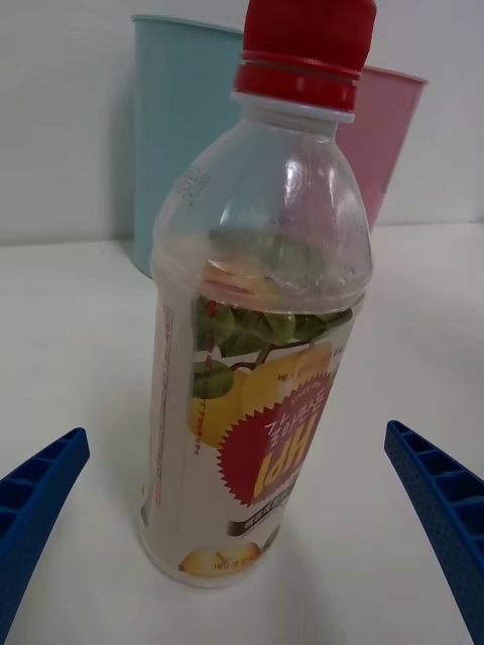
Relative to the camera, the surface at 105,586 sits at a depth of 16.6 centimetres.
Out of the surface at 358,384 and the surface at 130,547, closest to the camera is the surface at 130,547.
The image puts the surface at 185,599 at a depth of 16.6 centimetres.
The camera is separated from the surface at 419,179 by 71.4 centimetres.
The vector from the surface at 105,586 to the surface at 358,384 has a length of 22.0 centimetres.
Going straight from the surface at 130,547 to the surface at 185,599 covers 3.4 centimetres.
